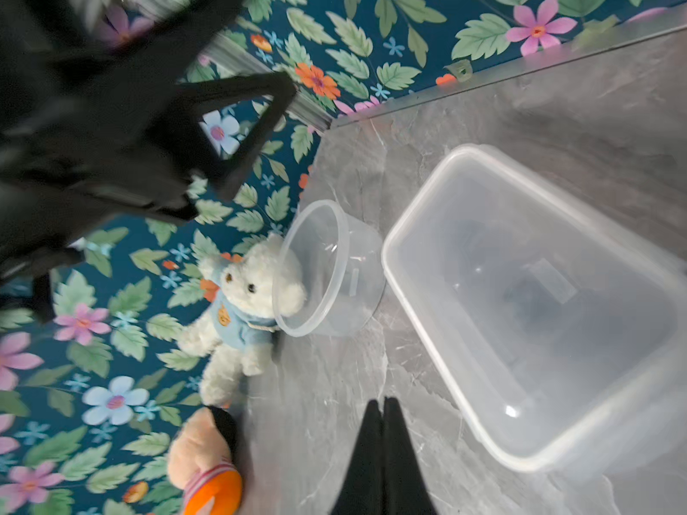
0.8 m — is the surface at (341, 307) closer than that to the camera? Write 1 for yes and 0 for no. 1
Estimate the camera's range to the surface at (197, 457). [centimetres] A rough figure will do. About 49 cm.
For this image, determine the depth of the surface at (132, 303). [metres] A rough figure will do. About 0.57 m.
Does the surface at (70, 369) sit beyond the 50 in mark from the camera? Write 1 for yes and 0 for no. 0
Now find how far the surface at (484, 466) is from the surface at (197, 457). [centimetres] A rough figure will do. About 46 cm.
